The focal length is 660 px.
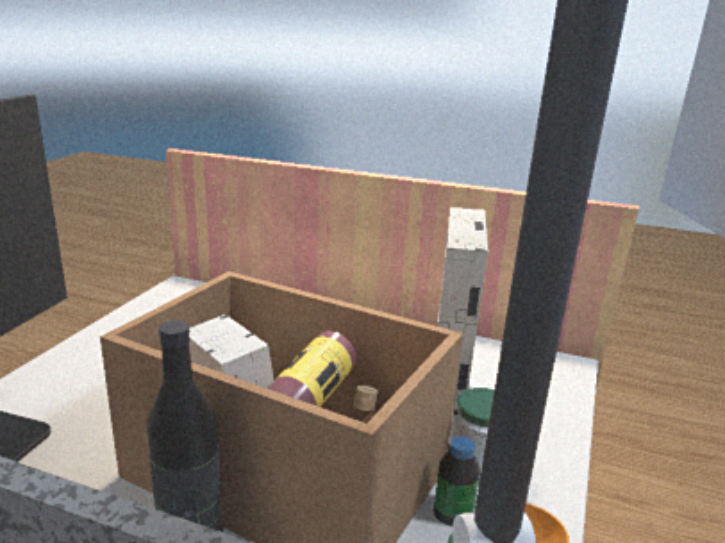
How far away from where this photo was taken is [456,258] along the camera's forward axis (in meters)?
0.91

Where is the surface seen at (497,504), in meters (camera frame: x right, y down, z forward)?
(0.128, 0.222, 0.625)

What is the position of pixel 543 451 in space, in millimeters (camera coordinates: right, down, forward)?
(272, 271, 999)

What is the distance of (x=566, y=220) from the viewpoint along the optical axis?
0.52 metres

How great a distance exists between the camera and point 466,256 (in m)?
0.91

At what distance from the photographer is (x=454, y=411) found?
91.8cm

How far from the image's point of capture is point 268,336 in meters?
1.00

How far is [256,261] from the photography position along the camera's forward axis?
149.1cm

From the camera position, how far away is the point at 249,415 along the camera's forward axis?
0.72 meters

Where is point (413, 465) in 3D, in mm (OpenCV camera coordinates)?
(62, 236, 796)

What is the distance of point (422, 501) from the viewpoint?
871mm

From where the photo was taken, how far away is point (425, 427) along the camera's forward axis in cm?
80.8
